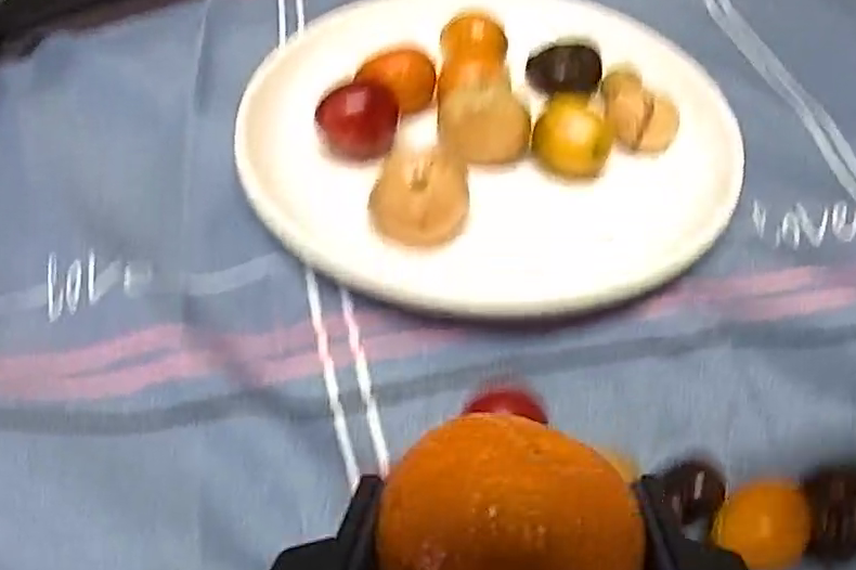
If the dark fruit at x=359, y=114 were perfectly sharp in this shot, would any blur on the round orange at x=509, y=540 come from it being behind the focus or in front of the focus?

in front of the focus

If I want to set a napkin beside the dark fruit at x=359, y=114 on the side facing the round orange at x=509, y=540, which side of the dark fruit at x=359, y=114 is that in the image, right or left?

right

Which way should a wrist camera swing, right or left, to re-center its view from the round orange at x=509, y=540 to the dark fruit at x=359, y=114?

left

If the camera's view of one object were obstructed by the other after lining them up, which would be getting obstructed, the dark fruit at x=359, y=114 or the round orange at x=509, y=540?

the dark fruit

